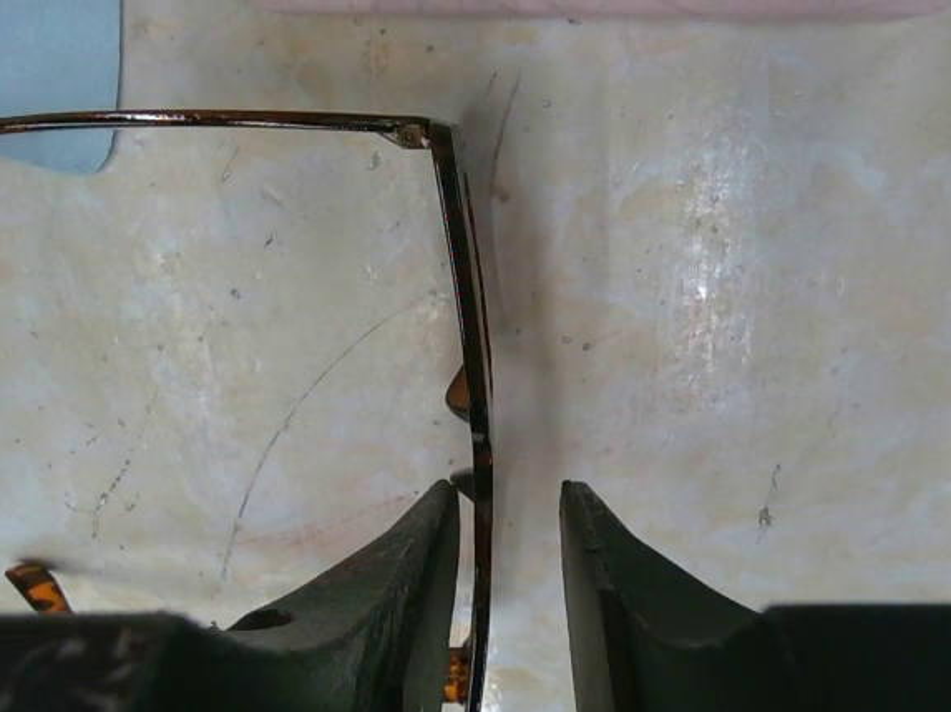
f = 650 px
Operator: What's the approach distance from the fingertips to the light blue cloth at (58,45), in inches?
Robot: ~2.9 inches.
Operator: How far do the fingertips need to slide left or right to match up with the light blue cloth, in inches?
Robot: Left by 4.0 inches.
